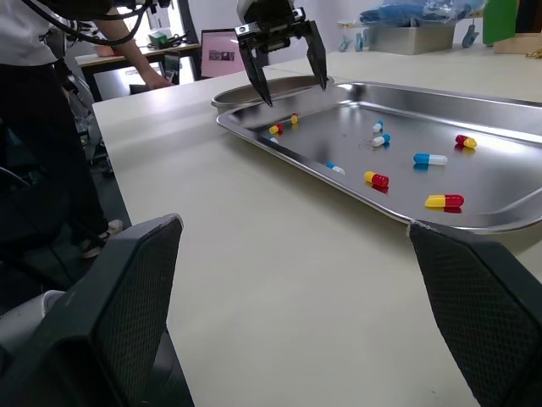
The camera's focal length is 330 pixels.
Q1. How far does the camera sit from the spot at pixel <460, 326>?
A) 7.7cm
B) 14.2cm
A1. A

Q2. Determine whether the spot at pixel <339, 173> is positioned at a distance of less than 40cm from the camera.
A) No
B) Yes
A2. B

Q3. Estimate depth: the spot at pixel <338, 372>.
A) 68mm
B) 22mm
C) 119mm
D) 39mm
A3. C

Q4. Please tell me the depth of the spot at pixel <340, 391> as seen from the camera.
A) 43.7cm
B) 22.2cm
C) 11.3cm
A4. C

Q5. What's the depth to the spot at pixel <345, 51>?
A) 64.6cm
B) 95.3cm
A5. B

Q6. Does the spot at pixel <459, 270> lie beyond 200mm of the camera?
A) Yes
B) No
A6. B

